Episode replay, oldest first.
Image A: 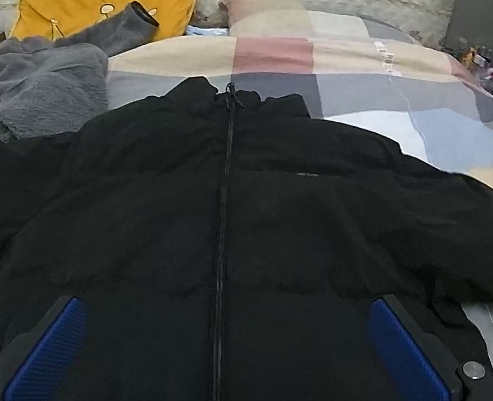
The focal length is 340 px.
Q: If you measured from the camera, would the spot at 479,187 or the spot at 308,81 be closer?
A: The spot at 479,187
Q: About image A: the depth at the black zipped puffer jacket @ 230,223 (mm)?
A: ~352 millimetres
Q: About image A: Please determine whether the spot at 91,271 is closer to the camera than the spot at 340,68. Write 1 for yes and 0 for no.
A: 1
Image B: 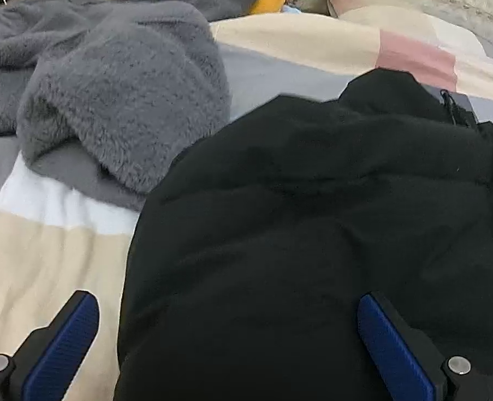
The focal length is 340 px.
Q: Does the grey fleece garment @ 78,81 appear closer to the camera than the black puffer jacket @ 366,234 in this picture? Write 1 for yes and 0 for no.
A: 0
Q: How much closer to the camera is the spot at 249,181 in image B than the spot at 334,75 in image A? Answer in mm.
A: 548 millimetres
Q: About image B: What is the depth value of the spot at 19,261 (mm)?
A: ~210 millimetres
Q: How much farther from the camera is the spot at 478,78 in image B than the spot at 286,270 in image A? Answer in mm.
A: 223 millimetres
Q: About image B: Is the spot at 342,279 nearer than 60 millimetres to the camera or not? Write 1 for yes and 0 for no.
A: 0
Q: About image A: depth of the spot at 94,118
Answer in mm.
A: ~443 millimetres
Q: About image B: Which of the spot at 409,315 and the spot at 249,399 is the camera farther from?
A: The spot at 409,315
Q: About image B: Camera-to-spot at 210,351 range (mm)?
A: ~103 millimetres
